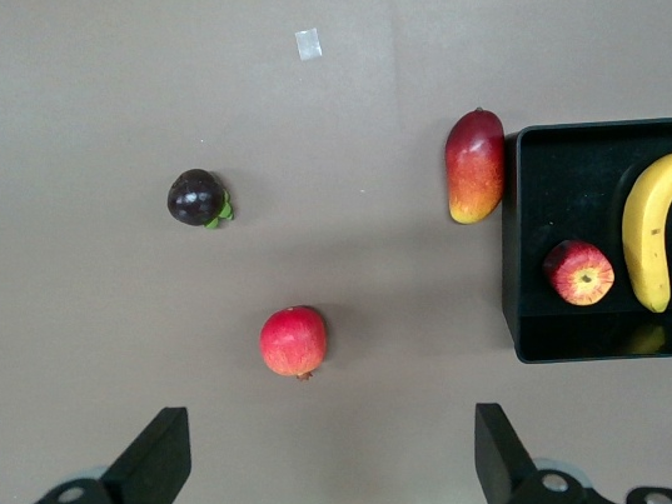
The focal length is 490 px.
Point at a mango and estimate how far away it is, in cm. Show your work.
Pixel: (473, 164)
Edge pixels: (474, 110), (474, 223)
Apparent span = 223 - 110 = 113 px
Real span ≈ 11.8 cm
Depth = focal length × real span / apparent span = 490 × 11.8 / 113 = 51.2 cm
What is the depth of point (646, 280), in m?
0.542
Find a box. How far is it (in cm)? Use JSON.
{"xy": [509, 257], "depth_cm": 52.1}
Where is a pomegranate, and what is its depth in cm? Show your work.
Pixel: (295, 343)
Edge pixels: (259, 342), (327, 342)
Apparent span = 327 - 259 = 68 px
Real span ≈ 7.6 cm
Depth = focal length × real span / apparent span = 490 × 7.6 / 68 = 54.8 cm
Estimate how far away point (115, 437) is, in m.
0.644
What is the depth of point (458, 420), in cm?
62.5
